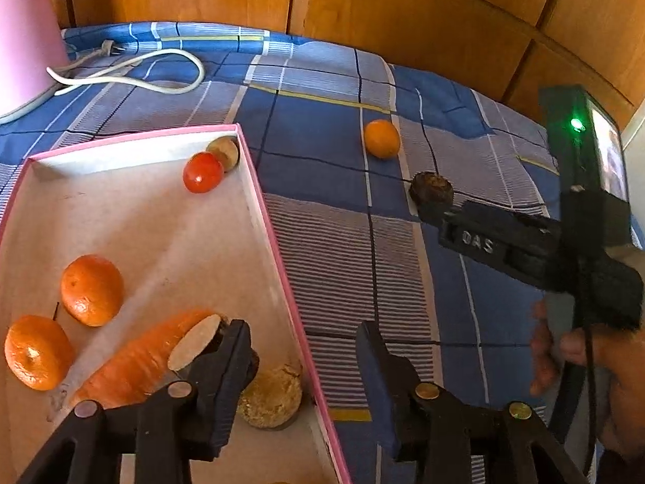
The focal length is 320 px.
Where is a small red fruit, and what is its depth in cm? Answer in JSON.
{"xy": [203, 171], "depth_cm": 21.7}
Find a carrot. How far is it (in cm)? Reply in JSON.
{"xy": [137, 369], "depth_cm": 12.9}
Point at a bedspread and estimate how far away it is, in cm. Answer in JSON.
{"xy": [360, 258], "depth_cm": 22.4}
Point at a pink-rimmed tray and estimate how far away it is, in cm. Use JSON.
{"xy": [116, 199], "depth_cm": 21.4}
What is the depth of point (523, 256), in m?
0.124
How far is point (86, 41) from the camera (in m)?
0.360
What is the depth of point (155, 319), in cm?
17.1
